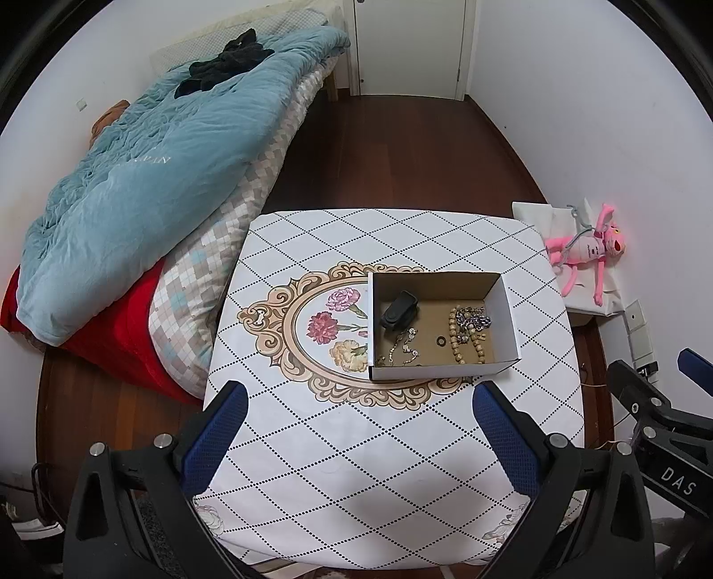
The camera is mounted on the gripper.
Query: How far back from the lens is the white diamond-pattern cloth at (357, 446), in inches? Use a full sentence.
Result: From where the picture was taken, the white diamond-pattern cloth at (357, 446) is about 11.9 in away.
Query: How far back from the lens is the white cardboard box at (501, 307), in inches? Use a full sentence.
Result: From where the picture was taken, the white cardboard box at (501, 307) is about 12.6 in away.
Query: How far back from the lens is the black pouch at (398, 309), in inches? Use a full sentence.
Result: From where the picture was taken, the black pouch at (398, 309) is about 12.7 in away.
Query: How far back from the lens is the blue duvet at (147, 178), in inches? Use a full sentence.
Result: From where the picture was taken, the blue duvet at (147, 178) is about 13.0 in away.
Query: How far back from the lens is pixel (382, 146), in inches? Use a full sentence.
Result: From where the picture was taken, pixel (382, 146) is about 51.2 in away.
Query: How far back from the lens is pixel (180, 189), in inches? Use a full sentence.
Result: From where the picture was taken, pixel (180, 189) is about 14.5 in away.
